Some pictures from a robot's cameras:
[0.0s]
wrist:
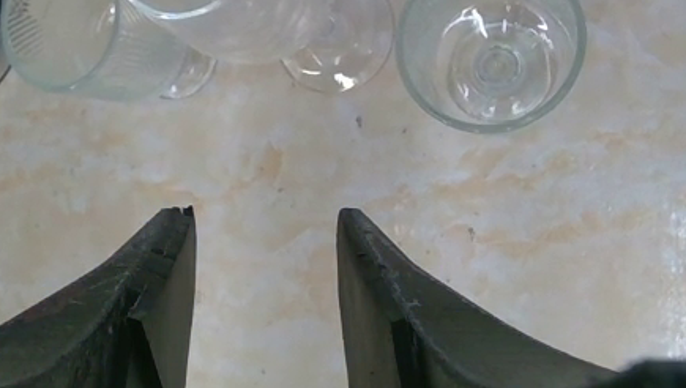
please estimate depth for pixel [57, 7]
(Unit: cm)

29.8cm

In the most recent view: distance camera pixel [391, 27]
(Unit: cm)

37.3cm

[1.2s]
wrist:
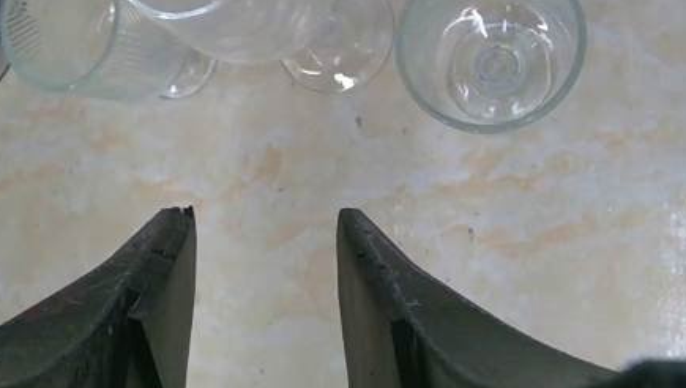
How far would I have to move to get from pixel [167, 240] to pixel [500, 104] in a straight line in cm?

26.9cm

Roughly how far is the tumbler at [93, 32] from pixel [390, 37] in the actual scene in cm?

15.9cm

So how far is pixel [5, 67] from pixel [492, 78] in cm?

31.9cm

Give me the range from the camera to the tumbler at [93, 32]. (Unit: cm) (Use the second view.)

29.4cm

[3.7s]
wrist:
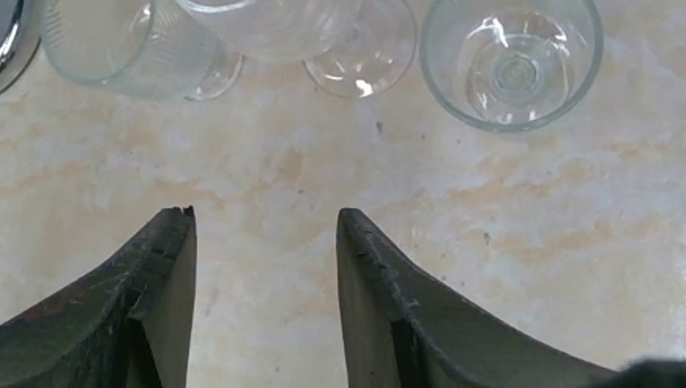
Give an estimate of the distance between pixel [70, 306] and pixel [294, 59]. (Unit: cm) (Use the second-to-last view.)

31.3cm

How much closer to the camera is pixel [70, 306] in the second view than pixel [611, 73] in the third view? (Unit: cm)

27.0cm

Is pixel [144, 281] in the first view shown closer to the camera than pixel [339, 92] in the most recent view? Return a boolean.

true

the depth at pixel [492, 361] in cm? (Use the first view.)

7.4cm

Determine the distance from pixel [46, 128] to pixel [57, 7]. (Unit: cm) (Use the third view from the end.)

15.8cm

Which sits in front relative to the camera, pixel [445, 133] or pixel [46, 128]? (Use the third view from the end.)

pixel [445, 133]

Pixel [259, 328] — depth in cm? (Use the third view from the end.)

40.1cm

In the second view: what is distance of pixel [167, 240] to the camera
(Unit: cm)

11.9cm

